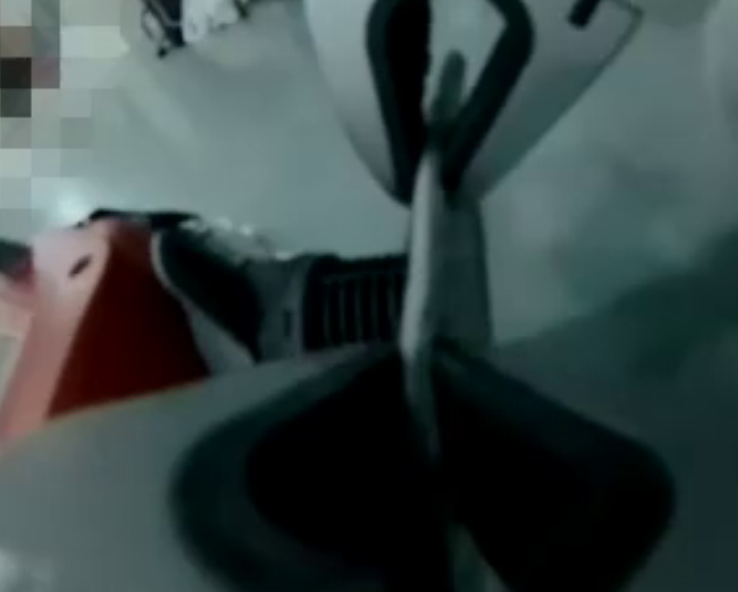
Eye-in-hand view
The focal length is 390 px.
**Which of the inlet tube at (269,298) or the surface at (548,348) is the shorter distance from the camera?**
The nearer one is the inlet tube at (269,298).

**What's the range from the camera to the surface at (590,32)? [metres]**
Depth: 0.092 meters.

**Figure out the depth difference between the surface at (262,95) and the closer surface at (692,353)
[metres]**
It's 0.576 meters deeper.

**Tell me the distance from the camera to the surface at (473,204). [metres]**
0.151 meters.

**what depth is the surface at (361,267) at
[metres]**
0.161 meters.

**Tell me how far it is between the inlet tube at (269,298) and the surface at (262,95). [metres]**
My estimate is 1.007 meters.

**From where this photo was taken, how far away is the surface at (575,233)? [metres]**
It's 0.497 meters away.

